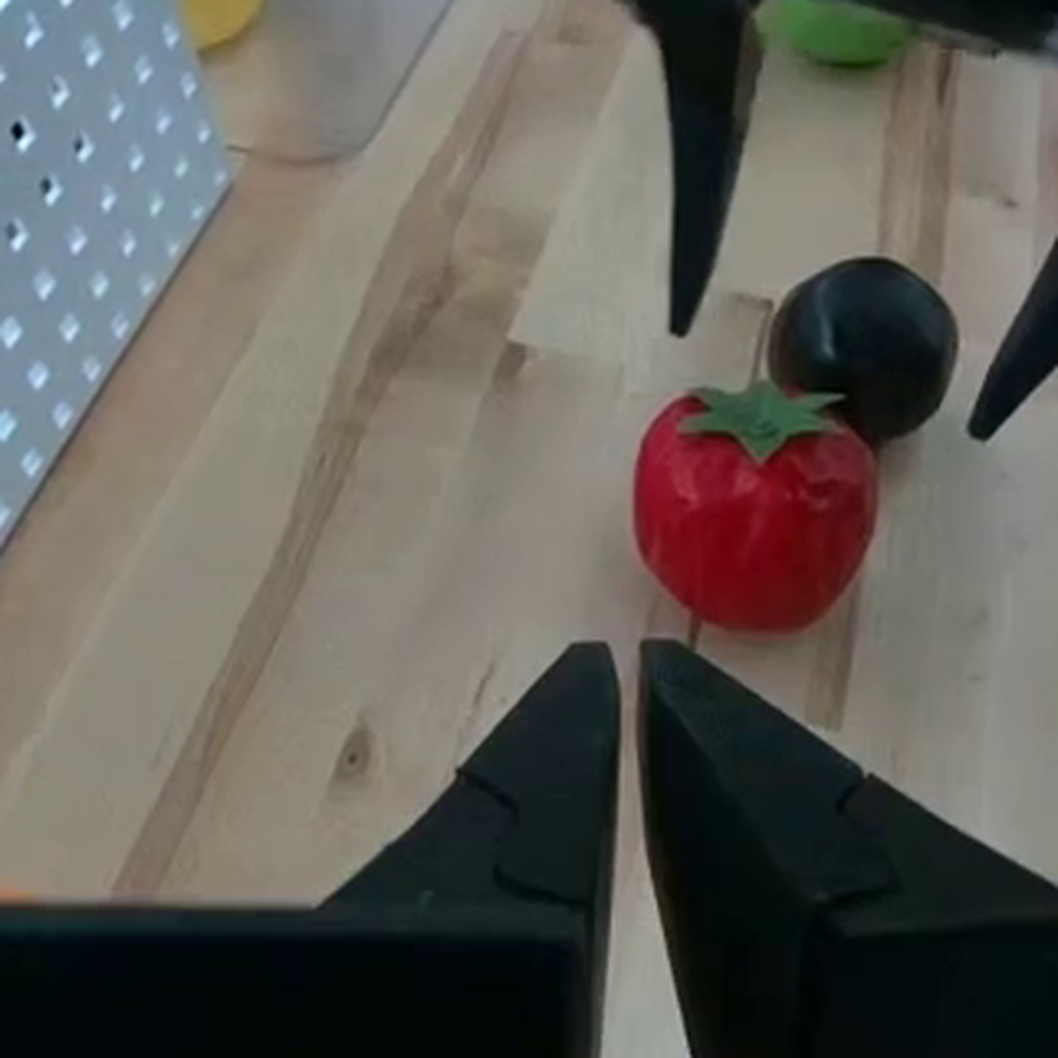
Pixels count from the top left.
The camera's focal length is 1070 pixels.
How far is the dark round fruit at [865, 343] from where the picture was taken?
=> approximately 0.312 metres
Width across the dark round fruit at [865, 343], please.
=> approximately 0.055 metres
